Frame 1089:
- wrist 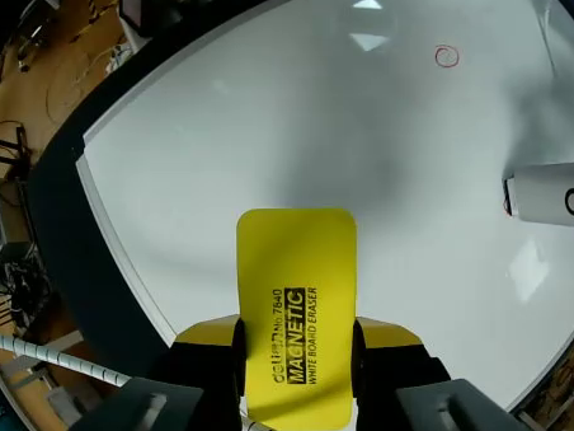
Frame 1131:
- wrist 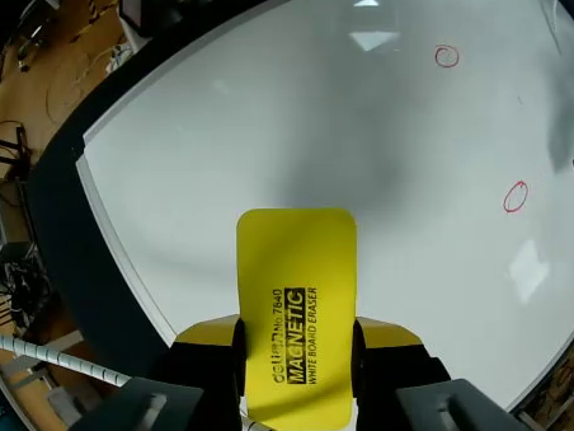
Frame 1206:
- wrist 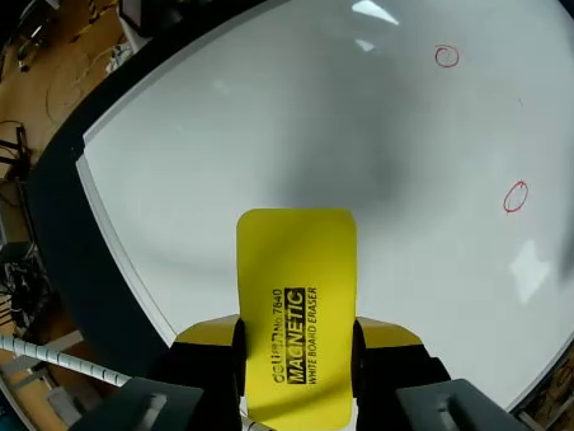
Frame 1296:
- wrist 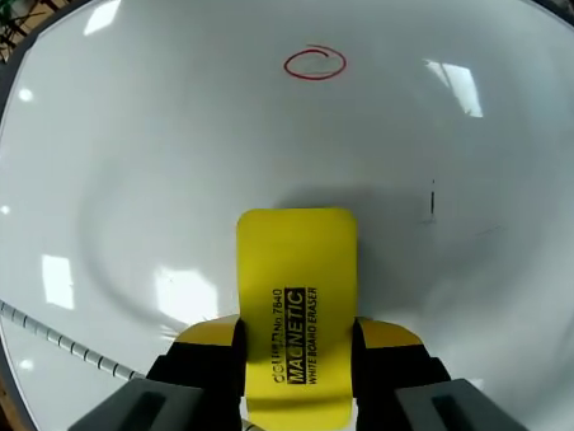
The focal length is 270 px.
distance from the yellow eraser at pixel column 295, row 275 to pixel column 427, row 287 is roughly 8.5cm
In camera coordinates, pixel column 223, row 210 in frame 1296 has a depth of 14.2cm.
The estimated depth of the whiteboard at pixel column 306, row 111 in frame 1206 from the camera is 21.2cm.
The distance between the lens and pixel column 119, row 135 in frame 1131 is 22.4cm.
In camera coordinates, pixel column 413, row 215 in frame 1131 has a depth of 20.5cm.
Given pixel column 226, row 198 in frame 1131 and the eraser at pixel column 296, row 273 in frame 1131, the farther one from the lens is pixel column 226, row 198 in frame 1131.
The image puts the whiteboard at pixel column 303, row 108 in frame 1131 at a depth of 21.2cm.
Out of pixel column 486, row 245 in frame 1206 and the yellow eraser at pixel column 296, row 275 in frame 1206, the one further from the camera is pixel column 486, row 245 in frame 1206.
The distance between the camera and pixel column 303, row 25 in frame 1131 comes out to 21.3cm.
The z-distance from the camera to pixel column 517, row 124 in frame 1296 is 13.0cm.
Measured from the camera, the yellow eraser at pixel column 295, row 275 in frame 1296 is 9.5cm away.
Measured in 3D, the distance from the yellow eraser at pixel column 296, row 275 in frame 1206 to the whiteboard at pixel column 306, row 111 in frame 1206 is 15.9cm.
